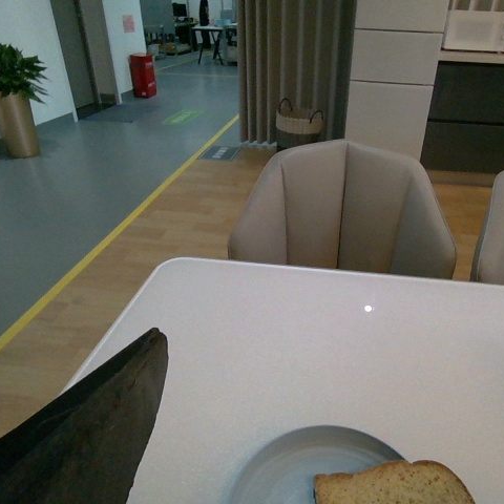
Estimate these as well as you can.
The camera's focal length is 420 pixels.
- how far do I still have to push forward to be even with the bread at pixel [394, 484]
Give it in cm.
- About 15.8 centimetres.
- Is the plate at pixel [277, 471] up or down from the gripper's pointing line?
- Go down.
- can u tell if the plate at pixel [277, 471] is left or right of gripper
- From what I can see, left.
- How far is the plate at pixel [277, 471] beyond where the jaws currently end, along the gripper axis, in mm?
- Around 191 millimetres forward.
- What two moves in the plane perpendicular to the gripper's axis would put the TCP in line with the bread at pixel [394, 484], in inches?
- Shift 3.3 inches right and 12.5 inches down.
